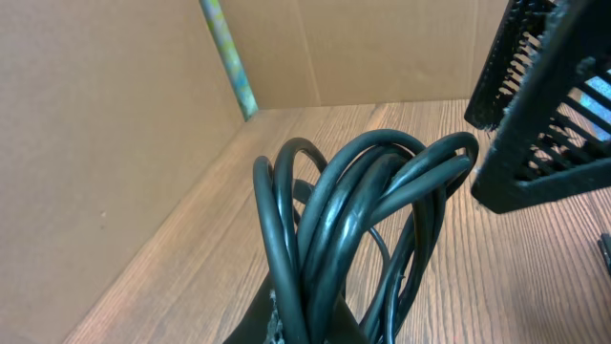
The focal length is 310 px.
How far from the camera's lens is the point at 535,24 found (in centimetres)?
16.6

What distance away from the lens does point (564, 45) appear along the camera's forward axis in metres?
0.081

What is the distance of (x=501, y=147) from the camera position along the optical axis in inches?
4.13

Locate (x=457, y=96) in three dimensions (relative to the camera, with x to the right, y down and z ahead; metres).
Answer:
(0.364, -0.181, 0.742)

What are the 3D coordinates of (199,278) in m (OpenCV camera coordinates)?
(-0.183, 0.180, 0.526)

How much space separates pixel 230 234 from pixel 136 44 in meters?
0.408

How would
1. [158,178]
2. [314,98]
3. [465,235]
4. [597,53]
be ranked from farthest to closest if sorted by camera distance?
[314,98] → [158,178] → [465,235] → [597,53]

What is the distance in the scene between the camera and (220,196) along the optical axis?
0.686 m

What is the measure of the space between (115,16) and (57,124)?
0.734 feet

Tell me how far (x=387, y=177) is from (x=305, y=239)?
0.094 feet

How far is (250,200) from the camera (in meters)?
0.652

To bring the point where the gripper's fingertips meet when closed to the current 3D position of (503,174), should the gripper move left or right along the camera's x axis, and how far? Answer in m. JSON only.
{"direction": "right", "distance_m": 0.071}

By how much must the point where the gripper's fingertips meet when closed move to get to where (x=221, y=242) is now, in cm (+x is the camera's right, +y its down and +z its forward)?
(-15.6, 9.6, 48.2)

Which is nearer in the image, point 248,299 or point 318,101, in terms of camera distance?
point 248,299

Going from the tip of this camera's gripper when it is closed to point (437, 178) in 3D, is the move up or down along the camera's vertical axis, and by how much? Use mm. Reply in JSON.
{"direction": "up", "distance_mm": 32}

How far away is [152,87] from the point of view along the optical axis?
2.063 feet

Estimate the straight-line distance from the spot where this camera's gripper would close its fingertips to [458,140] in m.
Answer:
0.070

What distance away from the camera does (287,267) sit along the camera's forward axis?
0.075 m

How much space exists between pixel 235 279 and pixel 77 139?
34.6 cm

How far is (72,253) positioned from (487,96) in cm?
61.8

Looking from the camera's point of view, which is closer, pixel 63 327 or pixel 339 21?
pixel 63 327

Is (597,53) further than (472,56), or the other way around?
(472,56)

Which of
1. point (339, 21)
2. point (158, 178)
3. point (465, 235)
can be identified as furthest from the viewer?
point (339, 21)

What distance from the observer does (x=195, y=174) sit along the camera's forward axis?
0.750m

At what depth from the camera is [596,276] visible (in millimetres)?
379

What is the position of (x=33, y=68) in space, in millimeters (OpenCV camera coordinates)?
(-397, -152, 448)

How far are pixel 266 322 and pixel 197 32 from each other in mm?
805
